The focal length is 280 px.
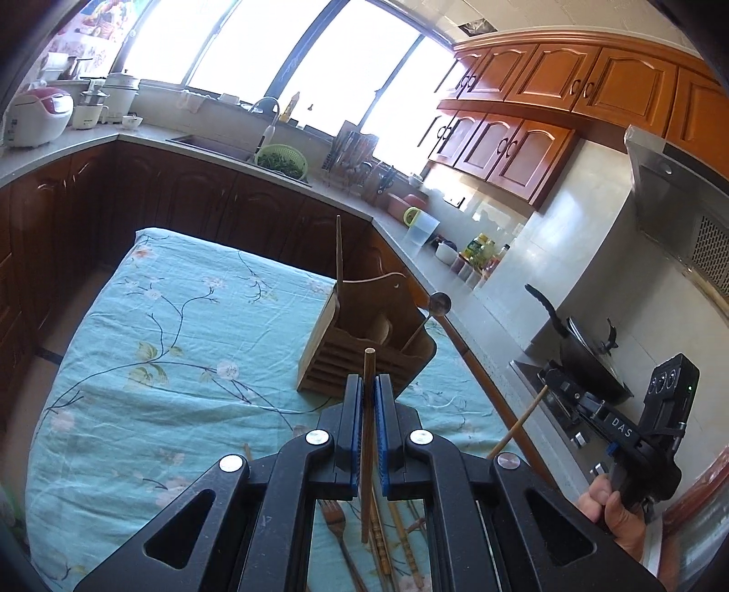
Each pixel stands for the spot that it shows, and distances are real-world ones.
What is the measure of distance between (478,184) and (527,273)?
2.287ft

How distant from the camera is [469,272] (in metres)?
1.219

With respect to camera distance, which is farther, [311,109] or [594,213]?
[311,109]

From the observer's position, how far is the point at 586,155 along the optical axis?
2.376ft

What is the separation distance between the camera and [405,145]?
1.827 meters

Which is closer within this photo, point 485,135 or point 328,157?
point 485,135

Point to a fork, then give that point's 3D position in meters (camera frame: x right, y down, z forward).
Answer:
(335,515), at (-0.035, 0.212, 0.235)

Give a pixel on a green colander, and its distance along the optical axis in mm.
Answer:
[280, 160], 1304 mm

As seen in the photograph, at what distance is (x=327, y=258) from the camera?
4.784 ft

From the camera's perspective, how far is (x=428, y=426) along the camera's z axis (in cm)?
42.6

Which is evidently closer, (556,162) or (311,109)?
(556,162)

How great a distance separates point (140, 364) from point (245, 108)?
5.511 feet

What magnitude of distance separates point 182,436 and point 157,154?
1.264 meters

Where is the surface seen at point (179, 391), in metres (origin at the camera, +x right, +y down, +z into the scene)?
(-0.214, 0.090, 0.255)

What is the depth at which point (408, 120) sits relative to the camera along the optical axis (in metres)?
1.715

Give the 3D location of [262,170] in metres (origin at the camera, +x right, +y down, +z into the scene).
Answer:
(-0.482, -0.637, 1.086)

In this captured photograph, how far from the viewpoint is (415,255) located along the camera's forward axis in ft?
3.744

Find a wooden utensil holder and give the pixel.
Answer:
[365, 339]

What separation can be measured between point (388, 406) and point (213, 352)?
316 mm

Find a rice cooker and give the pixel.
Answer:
[37,116]

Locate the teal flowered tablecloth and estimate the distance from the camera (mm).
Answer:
(182, 319), 336 mm

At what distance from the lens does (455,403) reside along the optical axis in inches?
20.50

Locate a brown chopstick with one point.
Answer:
(368, 410)
